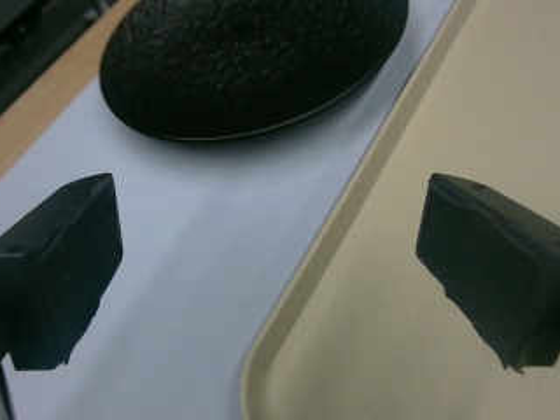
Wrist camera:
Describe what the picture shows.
Two dark gripper fingers reach in from the sides above a white surface, with a textured black rounded object at the top and a beige tray on the right.
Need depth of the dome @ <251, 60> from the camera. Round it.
10 inches
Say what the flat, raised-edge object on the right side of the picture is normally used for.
Carrying or holding items
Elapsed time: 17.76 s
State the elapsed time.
The elapsed time is 17.76 s.
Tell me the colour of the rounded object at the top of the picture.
The rounded object is black.
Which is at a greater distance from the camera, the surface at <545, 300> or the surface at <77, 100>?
the surface at <77, 100>
